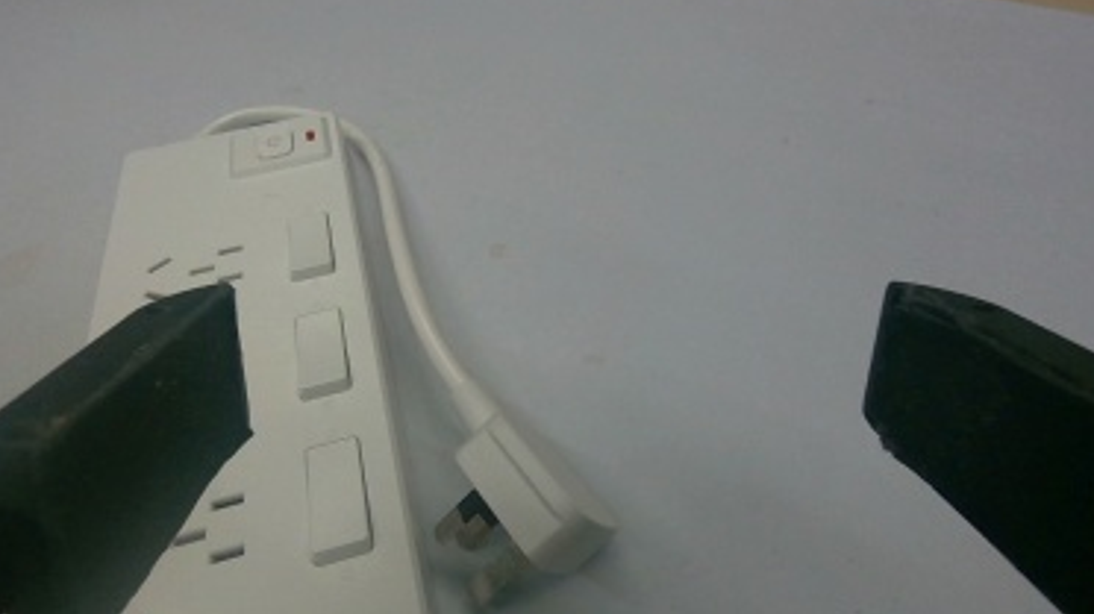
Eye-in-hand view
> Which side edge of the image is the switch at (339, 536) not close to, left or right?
right
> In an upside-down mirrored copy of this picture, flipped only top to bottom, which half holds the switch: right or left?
left
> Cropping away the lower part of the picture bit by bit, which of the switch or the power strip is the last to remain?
the power strip
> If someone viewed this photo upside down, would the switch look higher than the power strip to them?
yes
